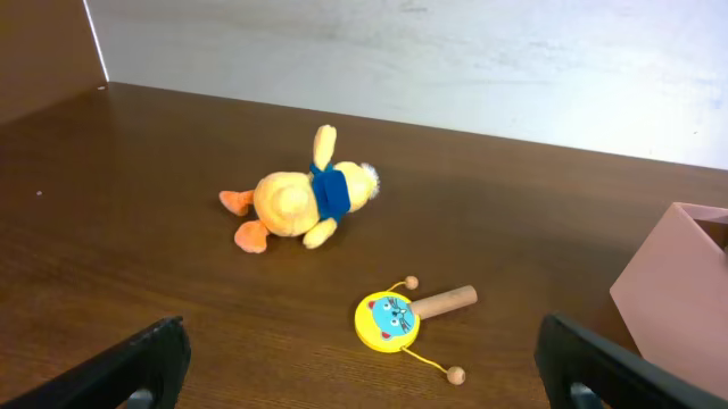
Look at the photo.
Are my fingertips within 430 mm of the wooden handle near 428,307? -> Yes
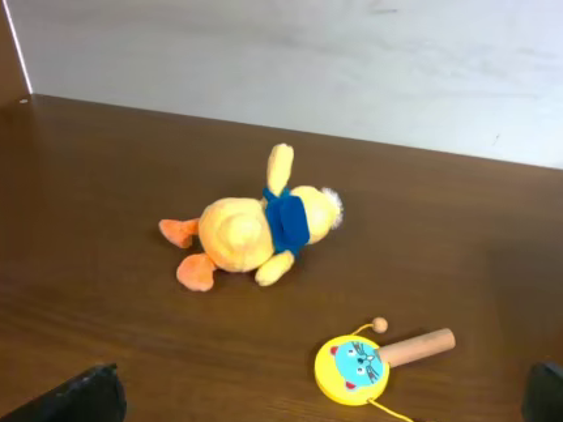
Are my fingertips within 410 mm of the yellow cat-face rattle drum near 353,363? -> Yes
